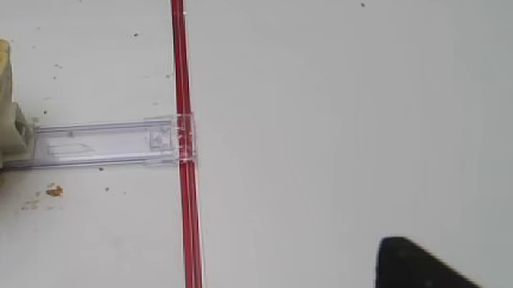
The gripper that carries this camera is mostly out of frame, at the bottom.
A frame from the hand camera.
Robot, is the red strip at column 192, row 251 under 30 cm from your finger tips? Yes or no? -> yes
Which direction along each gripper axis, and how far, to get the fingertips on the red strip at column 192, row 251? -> 1.1 cm to the right / 13.3 cm down / 20.4 cm forward
